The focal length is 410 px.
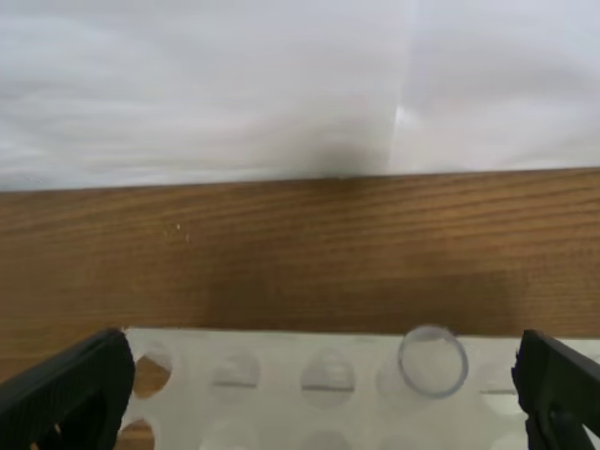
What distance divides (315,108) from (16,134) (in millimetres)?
200

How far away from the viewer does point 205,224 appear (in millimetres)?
288

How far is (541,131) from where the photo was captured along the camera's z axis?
0.250m

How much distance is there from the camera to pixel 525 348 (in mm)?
87

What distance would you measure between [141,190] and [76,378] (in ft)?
0.831

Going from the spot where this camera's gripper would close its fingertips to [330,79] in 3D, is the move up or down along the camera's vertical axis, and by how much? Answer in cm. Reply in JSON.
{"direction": "up", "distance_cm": 11.1}

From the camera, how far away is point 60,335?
0.841 ft

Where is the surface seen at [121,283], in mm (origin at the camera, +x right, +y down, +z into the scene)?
(-115, 38, 271)

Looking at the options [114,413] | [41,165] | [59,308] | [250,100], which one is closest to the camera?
[114,413]

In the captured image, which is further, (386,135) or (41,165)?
(41,165)

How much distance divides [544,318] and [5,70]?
0.333 metres

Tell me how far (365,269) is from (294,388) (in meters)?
0.128

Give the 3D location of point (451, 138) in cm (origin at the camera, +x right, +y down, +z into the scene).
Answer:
(9.9, -5.6, 25.9)

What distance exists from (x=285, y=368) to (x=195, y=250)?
15.6 cm

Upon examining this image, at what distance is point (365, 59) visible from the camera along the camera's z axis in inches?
8.48

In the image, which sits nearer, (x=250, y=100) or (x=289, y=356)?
(x=289, y=356)

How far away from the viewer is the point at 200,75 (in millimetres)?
230

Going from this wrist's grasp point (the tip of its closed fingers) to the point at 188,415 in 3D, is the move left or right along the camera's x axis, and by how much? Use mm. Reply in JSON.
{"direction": "left", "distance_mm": 43}

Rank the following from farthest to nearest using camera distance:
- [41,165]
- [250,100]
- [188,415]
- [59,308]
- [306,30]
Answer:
1. [41,165]
2. [59,308]
3. [250,100]
4. [306,30]
5. [188,415]

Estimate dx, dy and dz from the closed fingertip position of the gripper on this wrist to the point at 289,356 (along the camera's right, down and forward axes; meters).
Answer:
(-0.010, 0.015, 0.043)

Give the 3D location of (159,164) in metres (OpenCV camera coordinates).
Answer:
(-0.100, -0.043, 0.297)

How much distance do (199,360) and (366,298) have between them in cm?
12.5

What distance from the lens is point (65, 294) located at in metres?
0.272

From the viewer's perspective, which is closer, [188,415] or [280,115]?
[188,415]

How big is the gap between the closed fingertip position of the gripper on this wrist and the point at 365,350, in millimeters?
46

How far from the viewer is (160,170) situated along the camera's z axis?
0.302 m

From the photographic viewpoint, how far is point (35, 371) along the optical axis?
0.075 m
